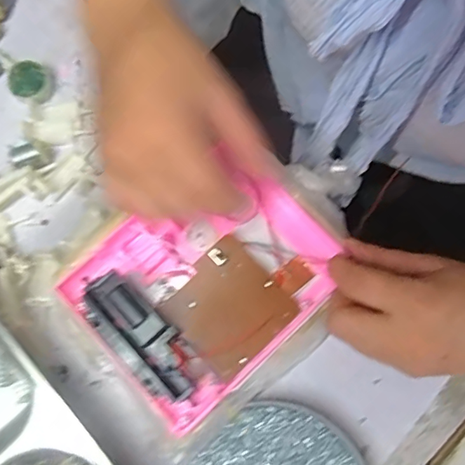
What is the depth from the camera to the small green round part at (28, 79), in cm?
40.5
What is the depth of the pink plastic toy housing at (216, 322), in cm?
34.1
